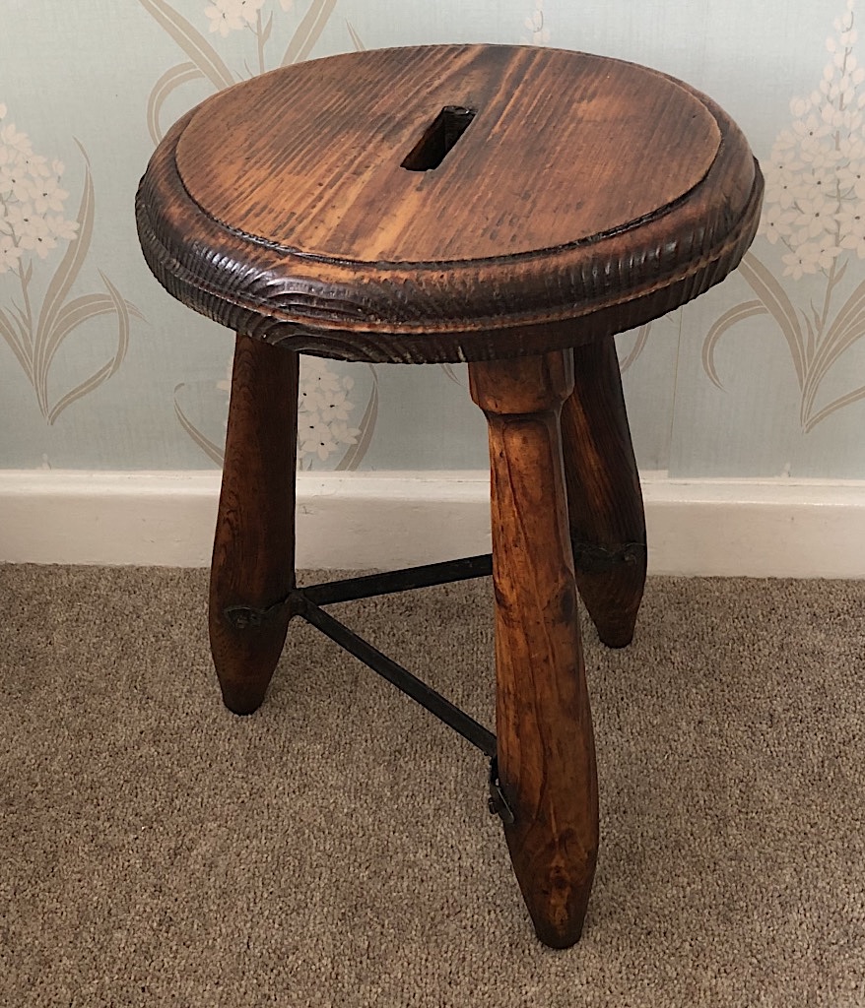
**Question:** Give the depth of the point at 593,440 relative to the camera.
A: 55.4 cm
B: 107.3 cm
**Answer:** B

**Question:** Tell me how far it is between the black metal hardware at pixel 380,661 and the stool leg at pixel 538,645.
A: 17.3 cm
B: 8.0 cm
C: 37.4 cm
**Answer:** A

**Question:** What's the depth to the stool leg at pixel 538,645?
A: 371.9 cm
B: 183.3 cm
C: 90.3 cm
**Answer:** C

